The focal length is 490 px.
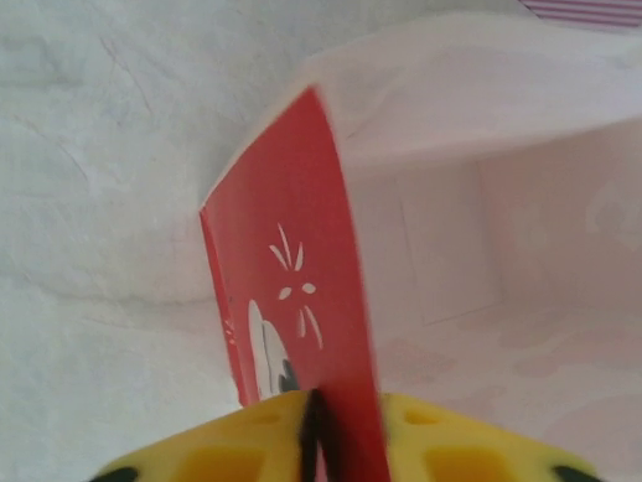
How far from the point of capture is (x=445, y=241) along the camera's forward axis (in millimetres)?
364

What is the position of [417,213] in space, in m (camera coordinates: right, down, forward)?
(0.071, -0.020, 0.356)

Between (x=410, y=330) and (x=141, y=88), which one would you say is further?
(x=410, y=330)

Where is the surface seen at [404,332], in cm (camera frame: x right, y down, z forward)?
(6.1, 6.7, 35.3)

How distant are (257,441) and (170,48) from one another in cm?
28.6

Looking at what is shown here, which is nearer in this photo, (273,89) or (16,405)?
(16,405)

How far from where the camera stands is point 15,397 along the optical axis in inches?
10.77

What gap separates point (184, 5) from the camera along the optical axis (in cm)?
30.5

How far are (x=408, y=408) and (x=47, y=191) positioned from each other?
0.27 meters

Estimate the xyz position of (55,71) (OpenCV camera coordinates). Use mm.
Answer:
(-152, -97, 281)

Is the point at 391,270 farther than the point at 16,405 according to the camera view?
Yes

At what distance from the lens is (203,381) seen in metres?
0.31

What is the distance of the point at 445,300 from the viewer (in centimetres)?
36.4

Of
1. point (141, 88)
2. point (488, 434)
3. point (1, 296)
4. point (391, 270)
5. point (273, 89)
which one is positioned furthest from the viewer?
point (391, 270)

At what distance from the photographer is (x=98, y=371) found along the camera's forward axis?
287mm

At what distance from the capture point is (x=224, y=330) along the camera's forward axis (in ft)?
1.01

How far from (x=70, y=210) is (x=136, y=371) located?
0.334 feet

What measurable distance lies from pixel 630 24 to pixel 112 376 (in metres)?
0.44

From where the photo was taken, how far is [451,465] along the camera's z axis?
0.07 metres

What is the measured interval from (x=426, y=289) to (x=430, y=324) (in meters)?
0.03

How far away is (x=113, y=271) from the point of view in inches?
11.43

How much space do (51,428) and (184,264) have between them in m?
0.12

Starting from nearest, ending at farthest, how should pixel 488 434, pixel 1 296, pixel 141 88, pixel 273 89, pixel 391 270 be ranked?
pixel 488 434
pixel 1 296
pixel 141 88
pixel 273 89
pixel 391 270
